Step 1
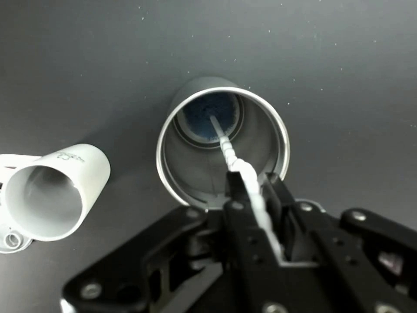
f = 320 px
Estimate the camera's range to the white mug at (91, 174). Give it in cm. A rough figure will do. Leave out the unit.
35
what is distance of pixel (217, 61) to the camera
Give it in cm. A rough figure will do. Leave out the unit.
41
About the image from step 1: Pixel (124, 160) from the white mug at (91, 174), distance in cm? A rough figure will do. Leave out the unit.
9
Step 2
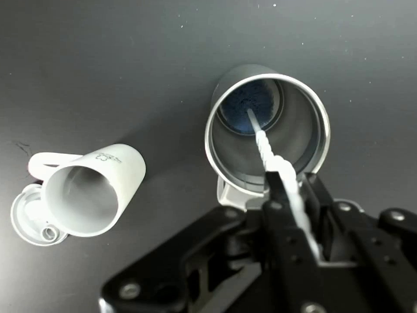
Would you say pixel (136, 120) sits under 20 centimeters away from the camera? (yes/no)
no
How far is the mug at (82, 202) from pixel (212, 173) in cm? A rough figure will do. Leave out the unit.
17
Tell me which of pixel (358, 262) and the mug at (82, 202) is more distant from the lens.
mug at (82, 202)
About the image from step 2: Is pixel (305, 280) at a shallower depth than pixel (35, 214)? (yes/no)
yes
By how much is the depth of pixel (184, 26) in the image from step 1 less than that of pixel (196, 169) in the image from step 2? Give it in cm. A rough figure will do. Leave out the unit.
7
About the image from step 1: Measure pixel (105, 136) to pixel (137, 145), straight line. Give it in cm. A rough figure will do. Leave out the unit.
4
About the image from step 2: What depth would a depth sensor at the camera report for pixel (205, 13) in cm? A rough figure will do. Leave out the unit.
41
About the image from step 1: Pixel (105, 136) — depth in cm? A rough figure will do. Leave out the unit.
43
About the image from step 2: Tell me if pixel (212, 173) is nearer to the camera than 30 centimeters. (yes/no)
no
